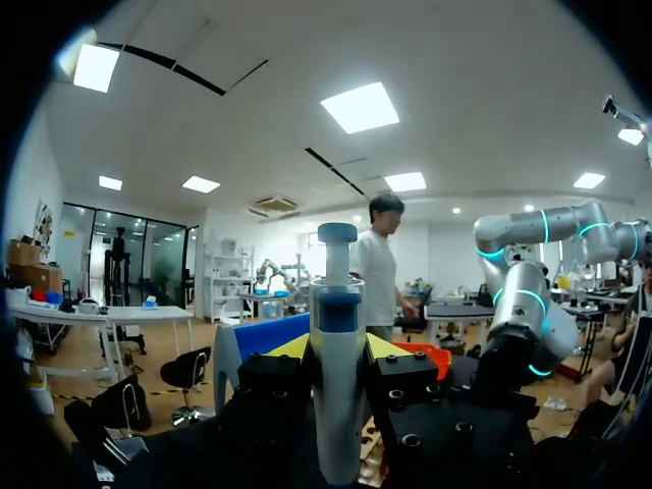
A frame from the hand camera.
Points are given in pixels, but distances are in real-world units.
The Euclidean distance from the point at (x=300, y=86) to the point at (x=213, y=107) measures 89 cm.
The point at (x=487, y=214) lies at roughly 413 cm from the camera.
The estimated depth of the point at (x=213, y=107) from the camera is 149 cm.
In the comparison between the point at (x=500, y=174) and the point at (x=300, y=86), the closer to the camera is the point at (x=300, y=86).
